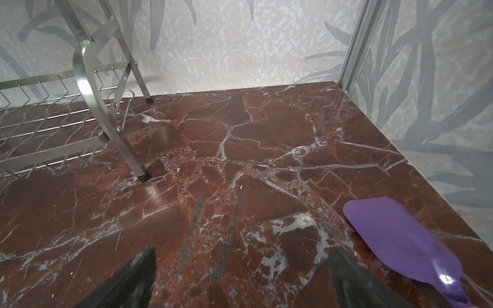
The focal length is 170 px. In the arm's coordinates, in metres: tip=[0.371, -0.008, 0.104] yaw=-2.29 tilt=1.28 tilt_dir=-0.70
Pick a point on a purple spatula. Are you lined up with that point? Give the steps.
Purple spatula: pixel (395, 240)
Going straight down, the gripper lands at: (245, 295)
Error right in the picture ≈ 0.148 m
Error up in the picture ≈ 0.034 m
Picture right, in the arm's axes = (cos(yaw), sin(yaw)) = (cos(-2.29), sin(-2.29)) = (-0.659, -0.752)
Picture up, in the arm's axes = (-sin(yaw), cos(yaw)) = (0.752, -0.659)
Move = error right × picture right + error up × picture up = 0.148 × (-0.659, -0.752) + 0.034 × (0.752, -0.659) = (-0.072, -0.134) m
Target = tip + move = (0.371, -0.008) + (-0.072, -0.134) = (0.299, -0.142) m
Length of the move = √((-0.072)² + (-0.134)²) = 0.152 m
Lined up (within 0.02 m)? 0.152 ≥ 0.02, so no
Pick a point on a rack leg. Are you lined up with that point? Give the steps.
Rack leg: pixel (90, 98)
Going straight down, the gripper lands at: (245, 295)
Error right in the picture ≈ -0.150 m
Error up in the picture ≈ 0.135 m
Picture right, in the arm's axes = (cos(yaw), sin(yaw)) = (cos(-2.29), sin(-2.29)) = (-0.659, -0.752)
Picture up, in the arm's axes = (-sin(yaw), cos(yaw)) = (0.752, -0.659)
Move = error right × picture right + error up × picture up = -0.150 × (-0.659, -0.752) + 0.135 × (0.752, -0.659) = (0.200, 0.024) m
Target = tip + move = (0.371, -0.008) + (0.200, 0.024) = (0.571, 0.016) m
Length of the move = √(0.200² + 0.024²) = 0.201 m
Lined up (within 0.02 m)? 0.201 ≥ 0.02, so no
